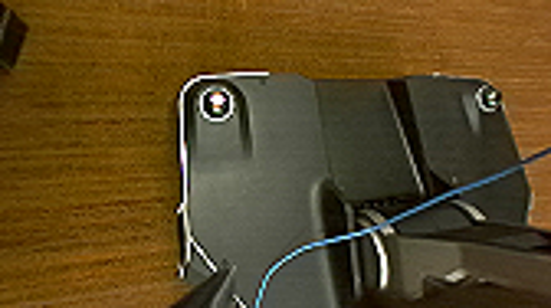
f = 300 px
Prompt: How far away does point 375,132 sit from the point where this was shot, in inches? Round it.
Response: 22 in

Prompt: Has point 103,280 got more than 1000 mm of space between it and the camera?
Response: No

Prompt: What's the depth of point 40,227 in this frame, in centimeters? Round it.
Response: 64 cm

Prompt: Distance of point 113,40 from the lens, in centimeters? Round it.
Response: 73 cm

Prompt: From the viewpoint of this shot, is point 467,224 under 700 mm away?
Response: Yes

